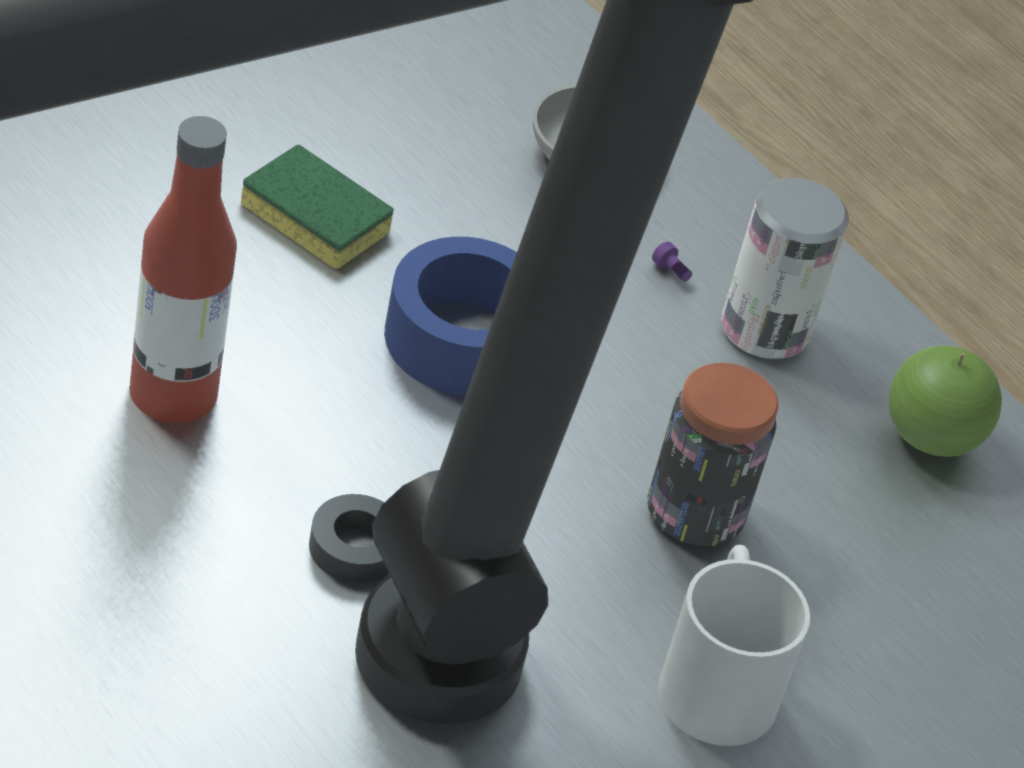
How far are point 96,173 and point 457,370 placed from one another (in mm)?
321

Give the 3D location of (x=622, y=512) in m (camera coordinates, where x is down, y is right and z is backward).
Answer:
(0.086, 0.074, -1.918)

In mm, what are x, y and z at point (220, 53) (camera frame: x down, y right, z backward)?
(-153, -135, -1322)

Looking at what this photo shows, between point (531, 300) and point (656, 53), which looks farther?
point (531, 300)

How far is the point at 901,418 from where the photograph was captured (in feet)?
6.48

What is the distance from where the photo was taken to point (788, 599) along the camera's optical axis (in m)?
1.78

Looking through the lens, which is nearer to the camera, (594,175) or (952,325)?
(594,175)

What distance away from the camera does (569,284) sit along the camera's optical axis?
1.55 meters

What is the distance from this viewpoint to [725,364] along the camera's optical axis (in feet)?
6.12

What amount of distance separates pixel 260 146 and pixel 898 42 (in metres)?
1.59

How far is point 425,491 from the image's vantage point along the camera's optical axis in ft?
5.66

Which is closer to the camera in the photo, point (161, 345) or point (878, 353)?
point (161, 345)

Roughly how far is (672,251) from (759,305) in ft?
0.34

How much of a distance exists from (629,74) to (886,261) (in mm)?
1833

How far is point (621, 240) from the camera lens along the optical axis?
5.018ft

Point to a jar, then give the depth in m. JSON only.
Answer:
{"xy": [713, 454], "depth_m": 1.839}

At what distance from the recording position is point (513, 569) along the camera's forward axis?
5.548 ft

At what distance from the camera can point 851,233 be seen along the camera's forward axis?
327.6 centimetres
